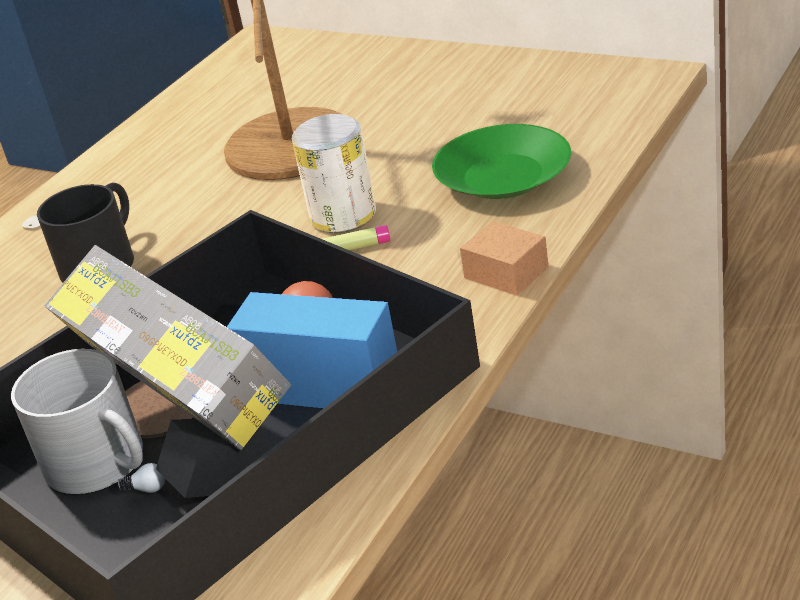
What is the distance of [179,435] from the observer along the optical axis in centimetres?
109.2

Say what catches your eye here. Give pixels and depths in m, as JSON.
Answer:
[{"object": "can", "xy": [334, 173], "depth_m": 1.388}, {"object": "box", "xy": [317, 341], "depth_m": 1.142}]

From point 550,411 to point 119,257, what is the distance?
90.5 centimetres

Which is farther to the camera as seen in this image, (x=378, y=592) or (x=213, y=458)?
(x=378, y=592)

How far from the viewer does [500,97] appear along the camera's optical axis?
5.368 ft

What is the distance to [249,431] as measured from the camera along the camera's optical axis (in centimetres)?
109.0

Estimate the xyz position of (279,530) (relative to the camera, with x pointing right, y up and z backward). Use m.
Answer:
(-0.098, -0.187, -1.077)

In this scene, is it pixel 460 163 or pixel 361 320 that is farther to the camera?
pixel 460 163

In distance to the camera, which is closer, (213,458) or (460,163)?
(213,458)

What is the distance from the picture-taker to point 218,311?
134.2 centimetres

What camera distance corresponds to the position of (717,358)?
1.89 metres

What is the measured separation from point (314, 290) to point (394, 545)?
80.1 cm

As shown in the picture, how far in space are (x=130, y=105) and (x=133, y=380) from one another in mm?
2059

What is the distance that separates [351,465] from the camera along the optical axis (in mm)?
1118

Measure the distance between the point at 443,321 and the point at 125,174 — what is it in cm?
62.7

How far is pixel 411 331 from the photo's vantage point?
1.25 m

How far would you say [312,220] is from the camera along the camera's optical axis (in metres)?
1.44

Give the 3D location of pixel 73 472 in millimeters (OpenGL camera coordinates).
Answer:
(-277, -147, -1126)
